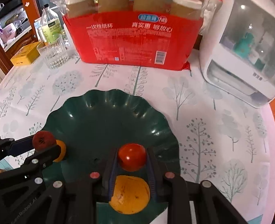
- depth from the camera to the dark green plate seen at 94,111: 21.2 cm.
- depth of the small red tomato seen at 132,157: 10.1 cm.
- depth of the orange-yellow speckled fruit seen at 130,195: 11.2 cm.
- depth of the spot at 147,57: 26.1 cm.
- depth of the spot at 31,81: 27.4 cm.
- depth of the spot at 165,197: 5.9 cm.
